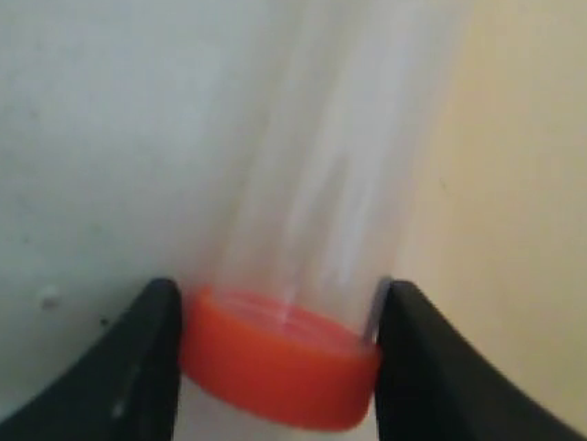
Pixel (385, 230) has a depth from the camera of 12 cm.
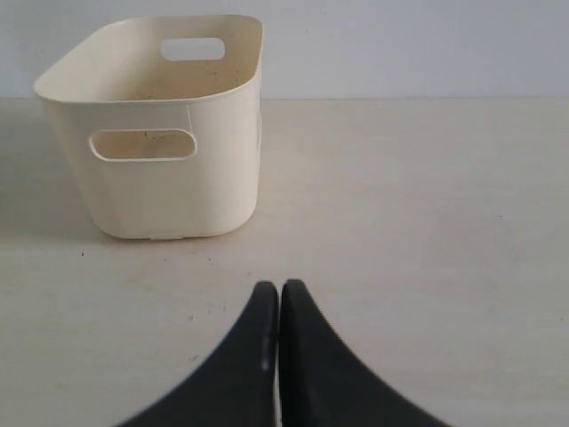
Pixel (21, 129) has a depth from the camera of 61 cm.
